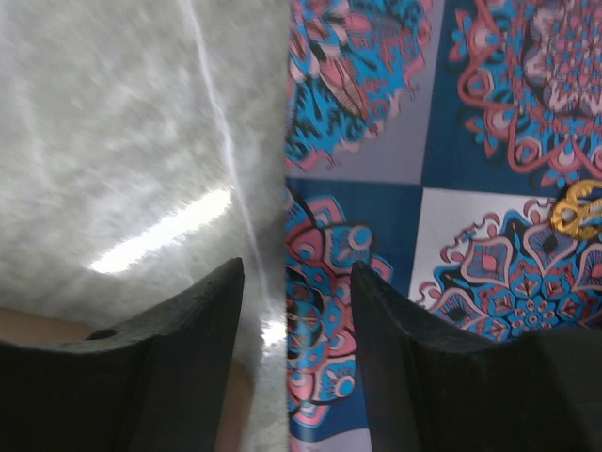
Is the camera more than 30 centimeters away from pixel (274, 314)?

no

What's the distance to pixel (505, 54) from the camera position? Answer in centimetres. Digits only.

14.3

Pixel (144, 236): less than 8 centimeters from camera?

no

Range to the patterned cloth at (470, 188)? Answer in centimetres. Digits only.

15.4

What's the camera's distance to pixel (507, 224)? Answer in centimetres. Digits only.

15.7

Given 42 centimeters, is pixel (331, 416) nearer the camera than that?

yes

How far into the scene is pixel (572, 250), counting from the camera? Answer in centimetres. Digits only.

16.0

